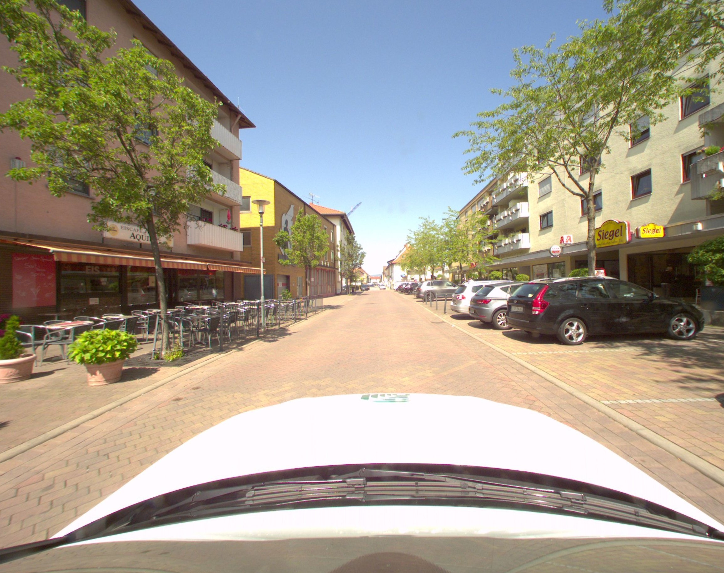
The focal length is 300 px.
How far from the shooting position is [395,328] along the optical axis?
10364 mm

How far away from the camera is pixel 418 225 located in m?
43.6

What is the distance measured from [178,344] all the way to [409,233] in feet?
124

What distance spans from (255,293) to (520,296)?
21770 millimetres

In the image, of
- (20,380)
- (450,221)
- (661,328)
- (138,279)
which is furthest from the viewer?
(450,221)

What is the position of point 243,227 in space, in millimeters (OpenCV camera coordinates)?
(-9583, -4739, 25348)

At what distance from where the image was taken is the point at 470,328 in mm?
9578

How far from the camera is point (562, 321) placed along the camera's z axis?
6.56 meters

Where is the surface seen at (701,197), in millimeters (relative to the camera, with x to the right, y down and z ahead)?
(12301, -3162, 10112)

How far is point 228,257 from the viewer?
61.9 ft

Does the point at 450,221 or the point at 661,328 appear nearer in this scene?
the point at 661,328

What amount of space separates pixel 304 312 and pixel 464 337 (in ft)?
28.2

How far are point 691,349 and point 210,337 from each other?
11.0m

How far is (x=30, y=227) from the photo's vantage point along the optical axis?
9.37m

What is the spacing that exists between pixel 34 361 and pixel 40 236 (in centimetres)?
633

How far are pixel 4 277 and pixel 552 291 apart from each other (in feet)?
46.4

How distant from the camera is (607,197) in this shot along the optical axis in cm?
1641

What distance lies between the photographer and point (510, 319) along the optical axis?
744cm

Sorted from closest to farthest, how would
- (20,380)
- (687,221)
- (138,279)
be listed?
(20,380)
(687,221)
(138,279)

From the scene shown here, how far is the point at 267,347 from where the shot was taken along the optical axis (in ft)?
26.0

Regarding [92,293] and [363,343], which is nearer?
[363,343]

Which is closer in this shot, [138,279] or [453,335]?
[453,335]

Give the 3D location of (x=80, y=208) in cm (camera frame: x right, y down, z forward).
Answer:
(-936, -258, 1071)
